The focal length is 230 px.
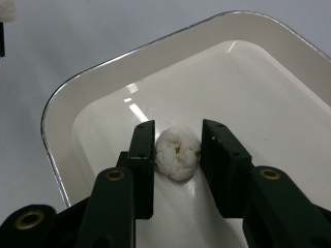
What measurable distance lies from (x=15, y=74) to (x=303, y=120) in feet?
0.582

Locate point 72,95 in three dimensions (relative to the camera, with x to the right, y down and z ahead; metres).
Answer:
(-0.050, -0.015, 0.120)

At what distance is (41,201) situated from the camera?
0.344 ft

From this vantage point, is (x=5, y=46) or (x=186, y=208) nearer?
(x=186, y=208)

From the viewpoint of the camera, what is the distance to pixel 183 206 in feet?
0.334

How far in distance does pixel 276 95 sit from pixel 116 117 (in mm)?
93

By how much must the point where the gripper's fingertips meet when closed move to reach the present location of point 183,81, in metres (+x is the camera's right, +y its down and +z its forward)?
(0.005, -0.033, 0.026)

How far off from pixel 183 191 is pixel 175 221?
14 mm

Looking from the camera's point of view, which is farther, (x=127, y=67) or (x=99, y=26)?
(x=99, y=26)

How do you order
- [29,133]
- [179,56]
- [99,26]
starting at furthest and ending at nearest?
1. [99,26]
2. [179,56]
3. [29,133]

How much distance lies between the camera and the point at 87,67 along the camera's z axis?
14.7cm

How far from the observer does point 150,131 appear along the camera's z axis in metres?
0.088

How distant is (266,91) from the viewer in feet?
0.440

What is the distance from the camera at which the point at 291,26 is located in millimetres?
166

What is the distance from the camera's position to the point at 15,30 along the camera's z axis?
0.544 ft

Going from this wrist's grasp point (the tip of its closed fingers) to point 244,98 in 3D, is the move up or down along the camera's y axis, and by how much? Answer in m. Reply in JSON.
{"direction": "up", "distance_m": 0.021}

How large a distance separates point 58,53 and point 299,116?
0.158 meters

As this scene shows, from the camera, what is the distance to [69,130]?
4.72 inches

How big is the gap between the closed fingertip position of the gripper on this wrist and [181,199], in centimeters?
3.0

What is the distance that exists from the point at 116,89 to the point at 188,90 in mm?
43

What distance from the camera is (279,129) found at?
0.121 metres

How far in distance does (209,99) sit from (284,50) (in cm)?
5.8

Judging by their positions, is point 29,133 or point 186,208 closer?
point 186,208

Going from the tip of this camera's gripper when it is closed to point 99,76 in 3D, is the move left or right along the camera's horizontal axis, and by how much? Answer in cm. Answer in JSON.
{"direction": "left", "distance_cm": 4.3}

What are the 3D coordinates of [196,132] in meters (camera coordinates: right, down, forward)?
(0.016, 0.005, 0.120)

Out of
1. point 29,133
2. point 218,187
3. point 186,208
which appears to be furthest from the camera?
point 29,133

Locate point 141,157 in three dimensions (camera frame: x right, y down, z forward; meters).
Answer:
(-0.008, 0.011, 0.071)
